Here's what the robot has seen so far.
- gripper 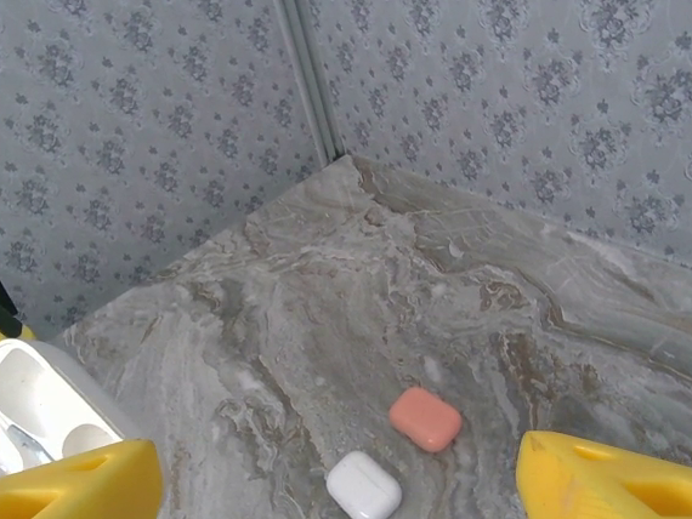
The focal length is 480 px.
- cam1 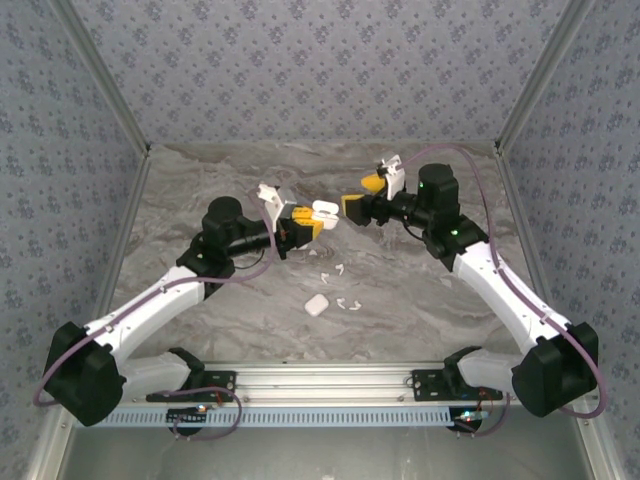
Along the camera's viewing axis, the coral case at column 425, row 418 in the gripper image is 40.4cm out.
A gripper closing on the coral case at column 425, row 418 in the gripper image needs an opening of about 6.0cm.
